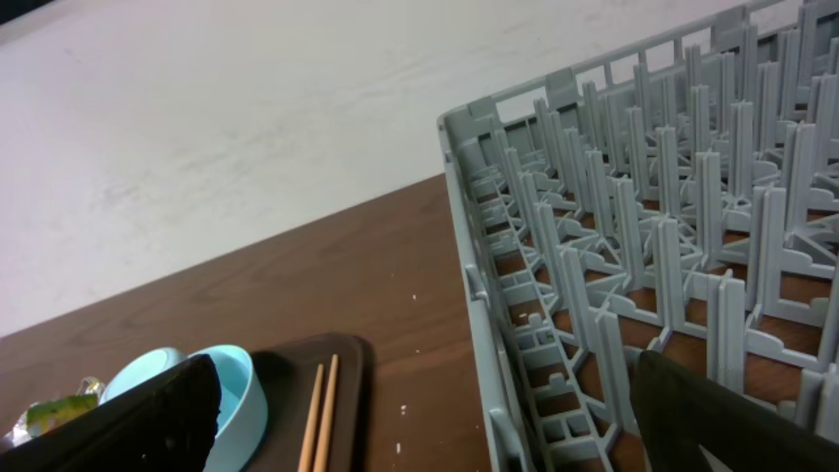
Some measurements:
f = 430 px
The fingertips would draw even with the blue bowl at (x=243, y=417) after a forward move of 5.7 in.
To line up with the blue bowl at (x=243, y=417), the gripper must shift left.
